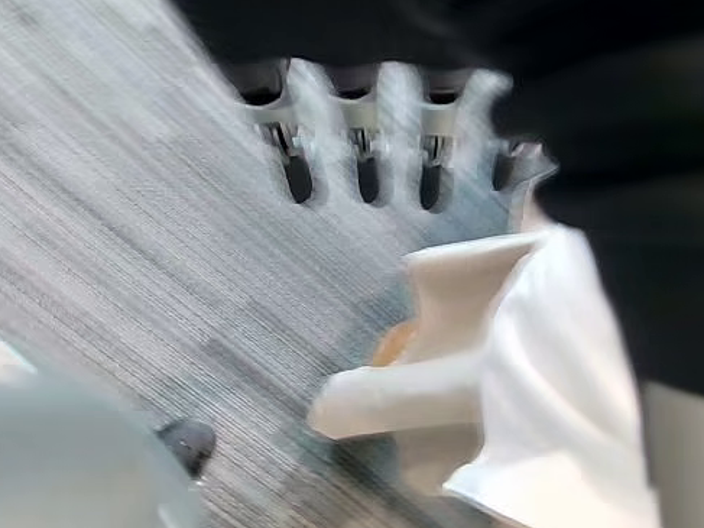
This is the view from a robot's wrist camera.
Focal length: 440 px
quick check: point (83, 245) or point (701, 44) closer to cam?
point (701, 44)
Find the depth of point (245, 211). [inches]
23.6 inches
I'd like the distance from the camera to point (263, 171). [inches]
24.3 inches
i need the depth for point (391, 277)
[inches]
25.1 inches
